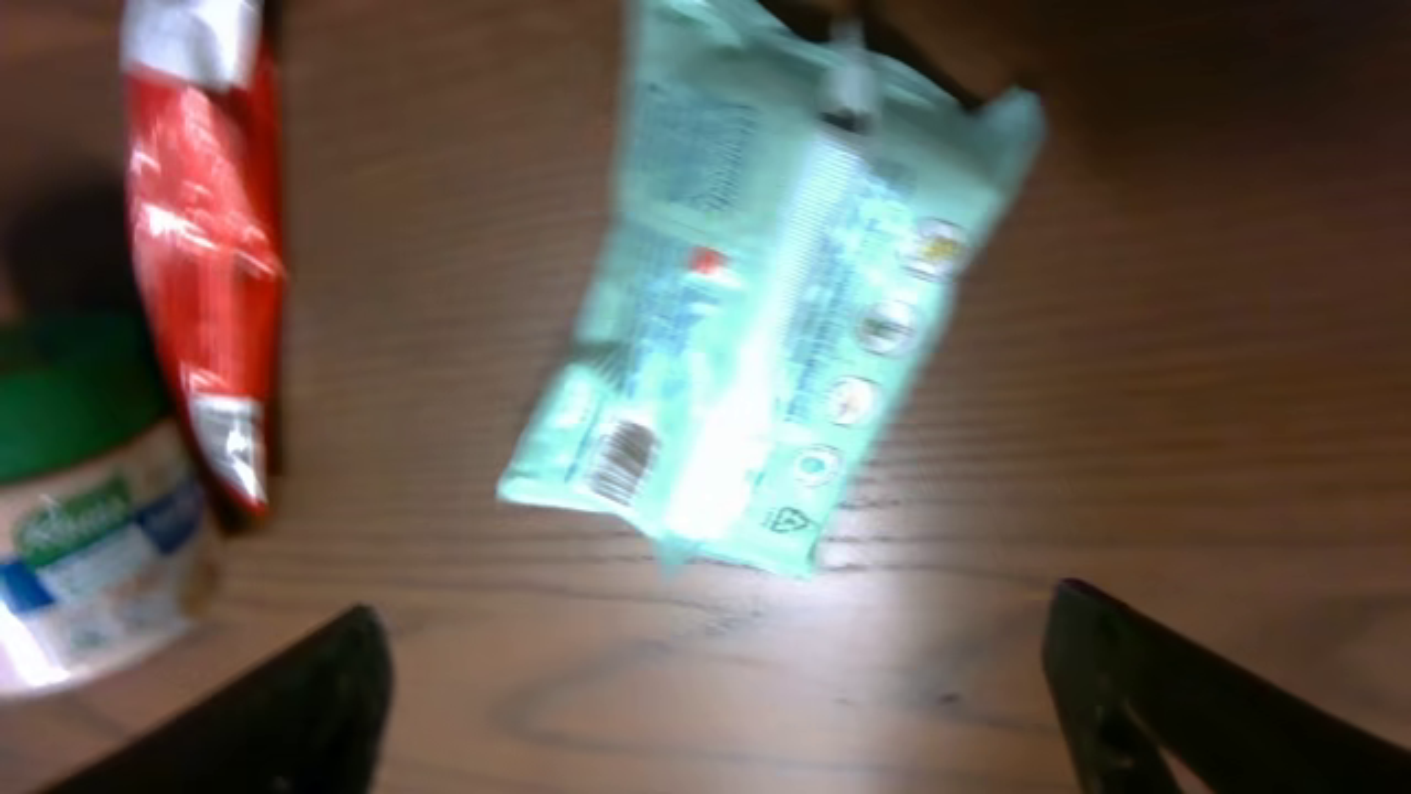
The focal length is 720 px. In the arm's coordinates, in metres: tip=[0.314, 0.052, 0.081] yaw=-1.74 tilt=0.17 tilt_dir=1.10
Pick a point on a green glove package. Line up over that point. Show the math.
Green glove package: pixel (816, 179)
Going straight down, the gripper lands at: (751, 433)
Gap right in the picture ≈ 0.011 m
Gap up in the picture ≈ 0.056 m
Picture right, in the arm's axes = (cos(yaw), sin(yaw)) = (cos(-1.74), sin(-1.74)) = (-0.168, -0.986)
Picture up, in the arm's axes = (-sin(yaw), cos(yaw)) = (0.986, -0.168)
Move = gap right × picture right + gap up × picture up = 0.011 × (-0.168, -0.986) + 0.056 × (0.986, -0.168) = (0.053, -0.020) m
New position = tip + move = (0.314, 0.052) + (0.053, -0.020) = (0.367, 0.032) m
Distance to move = √(0.053² + (-0.020)²) = 0.057 m
Lined up before the move (within 0.02 m)? 0.057 ≥ 0.02, so no
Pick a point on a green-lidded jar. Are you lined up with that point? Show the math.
Green-lidded jar: pixel (104, 526)
Going straight down, the gripper lands at: (751, 433)
Gap right in the picture ≈ -0.158 m
Gap up in the picture ≈ -0.028 m
Picture right, in the arm's axes = (cos(yaw), sin(yaw)) = (cos(-1.74), sin(-1.74)) = (-0.168, -0.986)
Picture up, in the arm's axes = (-sin(yaw), cos(yaw)) = (0.986, -0.168)
Move = gap right × picture right + gap up × picture up = -0.158 × (-0.168, -0.986) + (-0.028) × (0.986, -0.168) = (-0.001, 0.160) m
New position = tip + move = (0.314, 0.052) + (-0.001, 0.160) = (0.313, 0.212) m
Distance to move = √((-0.001)² + 0.160²) = 0.160 m
Lined up (within 0.02 m)? 0.160 ≥ 0.02, so no
